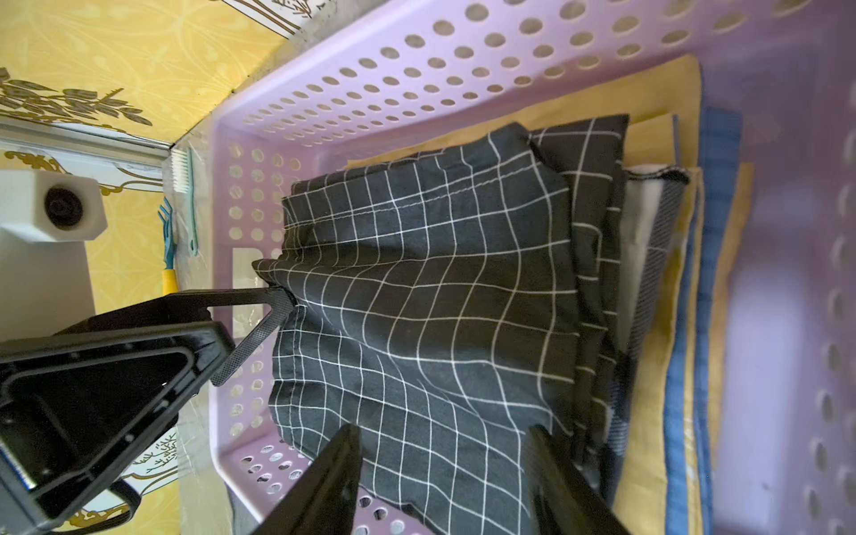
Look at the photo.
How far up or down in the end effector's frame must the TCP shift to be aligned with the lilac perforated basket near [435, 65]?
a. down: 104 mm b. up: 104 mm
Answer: b
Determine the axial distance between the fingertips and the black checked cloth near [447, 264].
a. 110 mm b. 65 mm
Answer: b
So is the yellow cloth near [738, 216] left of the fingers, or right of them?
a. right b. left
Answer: a
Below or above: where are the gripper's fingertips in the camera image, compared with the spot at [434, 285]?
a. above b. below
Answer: b
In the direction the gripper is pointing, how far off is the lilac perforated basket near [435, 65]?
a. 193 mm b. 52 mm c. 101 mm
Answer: c
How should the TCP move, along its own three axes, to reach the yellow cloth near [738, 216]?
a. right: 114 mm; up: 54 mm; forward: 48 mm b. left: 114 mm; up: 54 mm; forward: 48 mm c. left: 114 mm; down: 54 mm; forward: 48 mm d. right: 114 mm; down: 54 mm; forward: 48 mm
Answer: a
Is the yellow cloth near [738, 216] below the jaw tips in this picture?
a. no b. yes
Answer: a
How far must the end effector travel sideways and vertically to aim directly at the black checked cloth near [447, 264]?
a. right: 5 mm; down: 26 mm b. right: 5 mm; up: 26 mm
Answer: b
